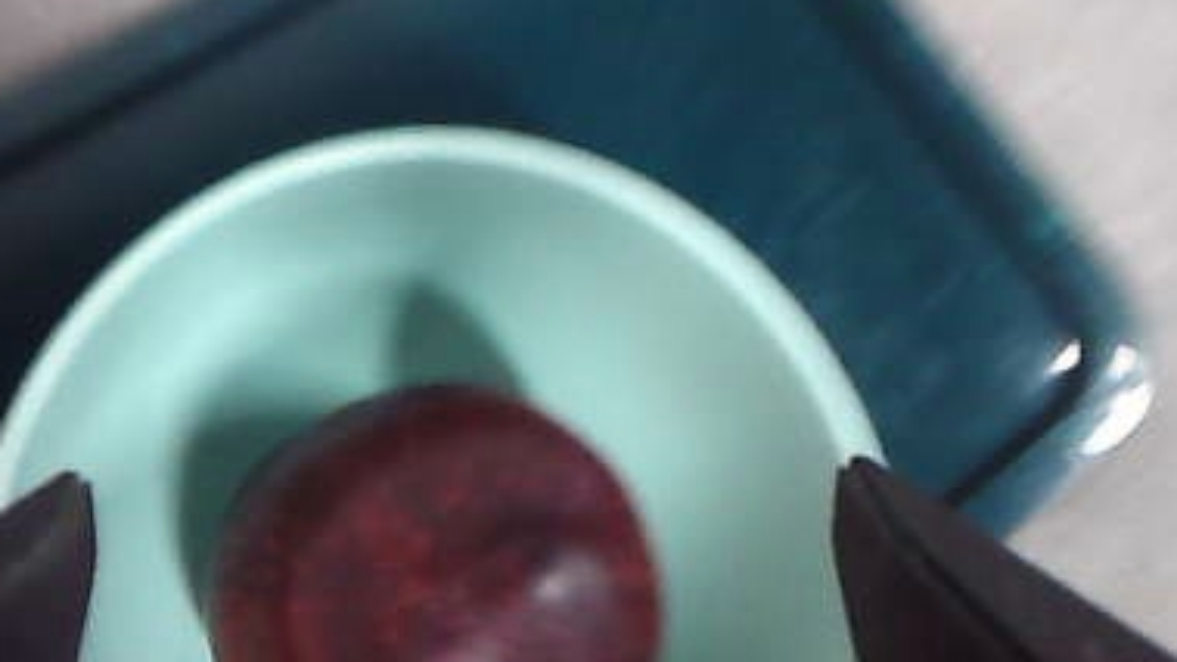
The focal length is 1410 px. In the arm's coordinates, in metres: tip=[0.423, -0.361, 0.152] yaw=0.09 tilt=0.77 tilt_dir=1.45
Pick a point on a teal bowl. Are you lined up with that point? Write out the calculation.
Teal bowl: pixel (361, 265)
Going straight down, the gripper lands at: (382, 582)
Offset right in the picture ≈ 0.000 m
Offset up in the picture ≈ 0.051 m
Picture right, in the arm's axes = (cos(yaw), sin(yaw)) = (cos(0.09), sin(0.09)) = (0.996, 0.090)
Picture up, in the arm's axes = (-sin(yaw), cos(yaw)) = (-0.090, 0.996)
Move = offset right * picture right + offset up * picture up = 0.000 * (0.996, 0.090) + 0.051 * (-0.090, 0.996) = (-0.005, 0.051) m
Target = tip + move = (0.423, -0.361) + (-0.005, 0.051) = (0.418, -0.310) m
Distance to move = sqrt((-0.005)^2 + 0.051^2) = 0.051 m
Lined up (within 0.02 m)? 0.051 >= 0.02, so no
